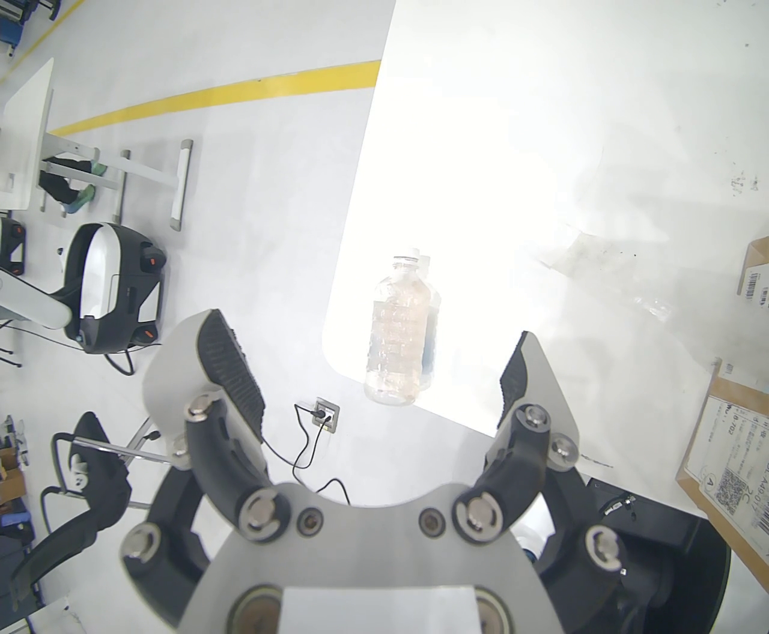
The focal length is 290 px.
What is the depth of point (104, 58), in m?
1.919
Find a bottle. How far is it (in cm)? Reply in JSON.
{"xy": [401, 296], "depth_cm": 35.2}
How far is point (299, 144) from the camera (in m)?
1.185
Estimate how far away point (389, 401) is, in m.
0.330
